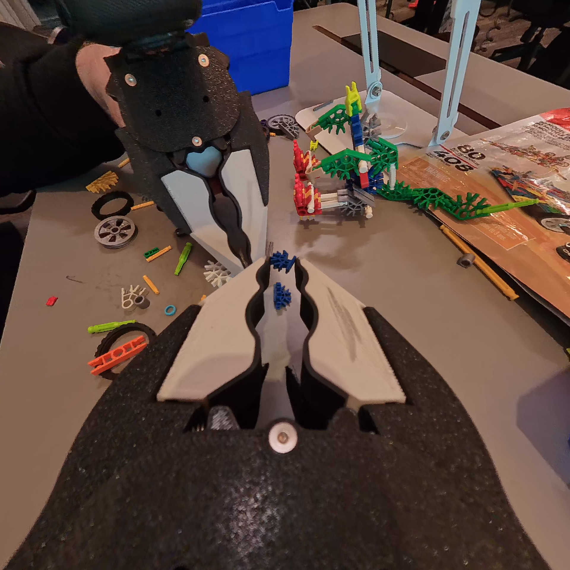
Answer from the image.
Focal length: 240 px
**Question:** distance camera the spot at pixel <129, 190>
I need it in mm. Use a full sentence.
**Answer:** The distance between the lens and the spot at pixel <129, 190> is 297 millimetres.

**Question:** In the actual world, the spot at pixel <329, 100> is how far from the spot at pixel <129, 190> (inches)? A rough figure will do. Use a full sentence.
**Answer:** The segment joining the spot at pixel <329, 100> and the spot at pixel <129, 190> has a length of 13 inches.

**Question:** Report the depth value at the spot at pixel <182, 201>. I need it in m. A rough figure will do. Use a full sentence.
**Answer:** The z-distance from the camera to the spot at pixel <182, 201> is 0.17 metres.

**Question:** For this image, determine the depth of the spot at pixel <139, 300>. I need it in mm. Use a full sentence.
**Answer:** From where the picture was taken, the spot at pixel <139, 300> is about 209 millimetres away.

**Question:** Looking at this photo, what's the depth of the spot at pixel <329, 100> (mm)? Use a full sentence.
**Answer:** The z-distance from the camera to the spot at pixel <329, 100> is 390 millimetres.

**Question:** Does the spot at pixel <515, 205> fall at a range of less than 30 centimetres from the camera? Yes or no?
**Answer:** Yes.

